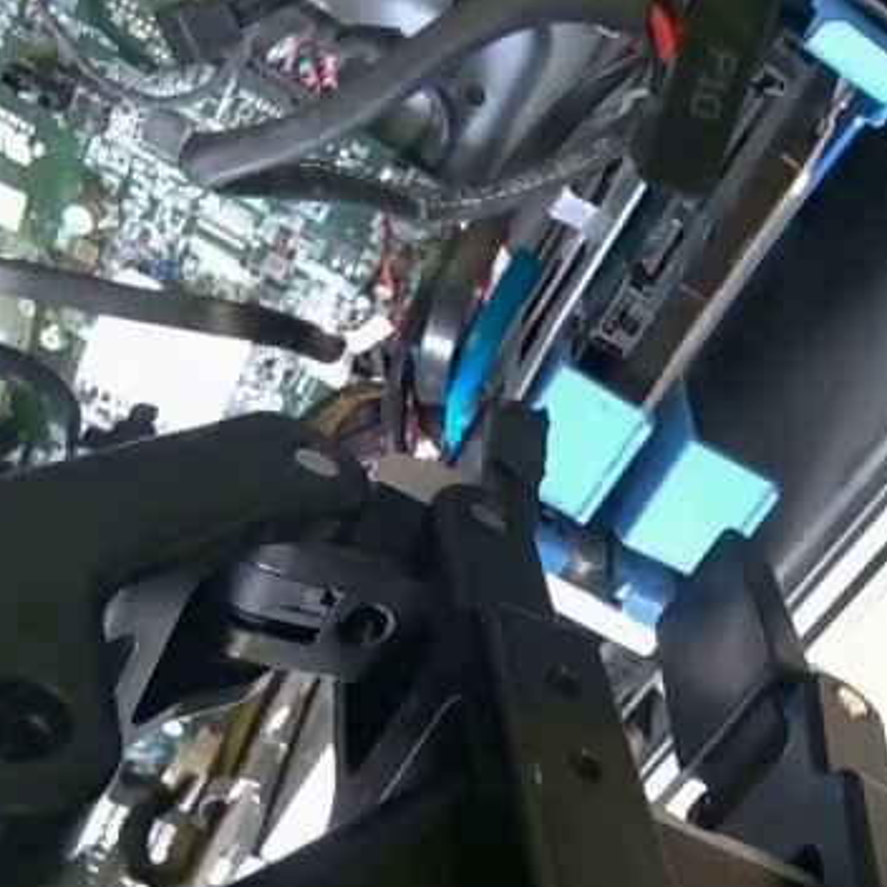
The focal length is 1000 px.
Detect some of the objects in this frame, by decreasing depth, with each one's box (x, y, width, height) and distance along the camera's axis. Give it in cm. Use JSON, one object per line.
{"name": "black cable", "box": [312, 20, 94, 43], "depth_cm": 26.6}
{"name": "black cable", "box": [381, 355, 32, 99], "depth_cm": 25.2}
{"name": "black cable", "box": [501, 45, 147, 126], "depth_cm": 21.4}
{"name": "black cable", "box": [406, 219, 103, 187], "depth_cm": 21.0}
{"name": "black cable", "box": [229, 111, 411, 113], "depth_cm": 16.8}

